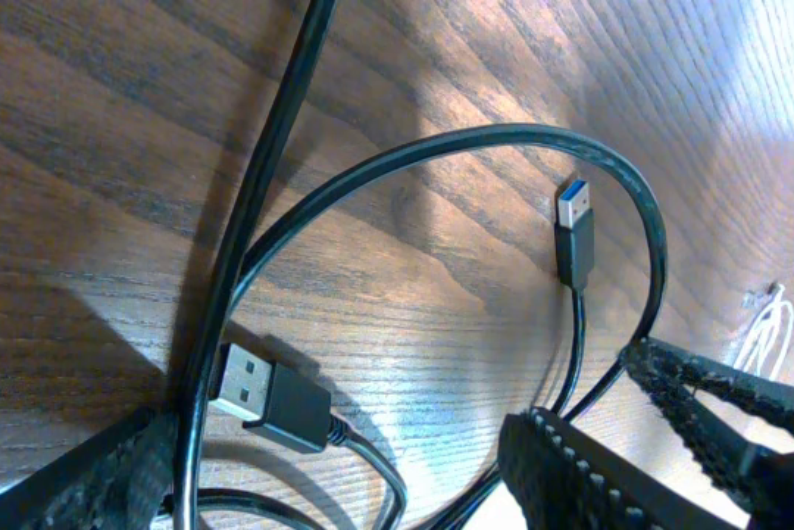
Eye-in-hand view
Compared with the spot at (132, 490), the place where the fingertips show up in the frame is higher.
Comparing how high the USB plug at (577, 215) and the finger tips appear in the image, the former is higher.
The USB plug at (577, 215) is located 117 mm from the end effector's fingertips.
